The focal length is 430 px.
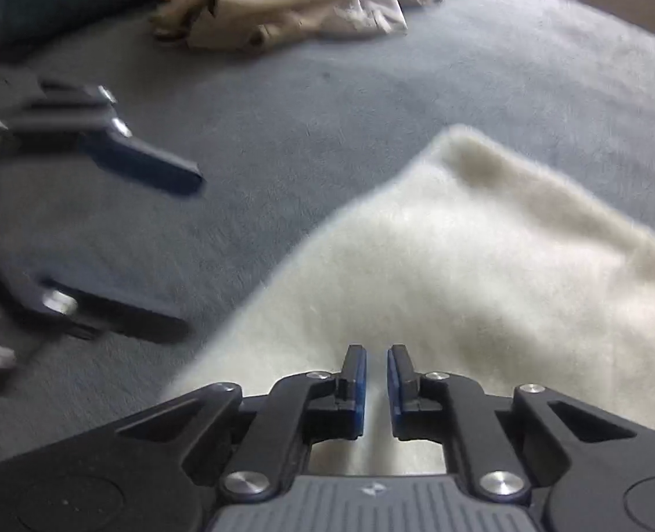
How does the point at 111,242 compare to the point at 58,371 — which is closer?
the point at 58,371

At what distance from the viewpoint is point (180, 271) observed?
0.259m

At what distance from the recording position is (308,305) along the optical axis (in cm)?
18.6

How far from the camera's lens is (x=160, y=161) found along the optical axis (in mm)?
186

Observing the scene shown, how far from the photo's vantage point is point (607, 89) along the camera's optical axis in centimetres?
42.9

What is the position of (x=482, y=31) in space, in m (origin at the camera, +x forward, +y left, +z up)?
(0.526, -0.212, 0.334)

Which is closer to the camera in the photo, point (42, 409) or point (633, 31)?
point (42, 409)

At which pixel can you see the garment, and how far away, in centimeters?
(511,266), 19.4 centimeters

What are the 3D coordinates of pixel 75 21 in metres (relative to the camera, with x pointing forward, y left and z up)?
(0.576, 0.451, 0.414)

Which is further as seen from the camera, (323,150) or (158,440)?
(323,150)

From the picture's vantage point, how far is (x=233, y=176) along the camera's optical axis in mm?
314

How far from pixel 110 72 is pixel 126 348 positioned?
403 millimetres

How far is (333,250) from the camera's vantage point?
0.659 feet

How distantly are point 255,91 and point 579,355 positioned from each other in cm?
36.5

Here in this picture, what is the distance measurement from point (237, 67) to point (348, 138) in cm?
19.0

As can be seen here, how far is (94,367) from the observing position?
0.217 meters

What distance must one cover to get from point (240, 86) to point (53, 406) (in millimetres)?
336

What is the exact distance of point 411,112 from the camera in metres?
0.369
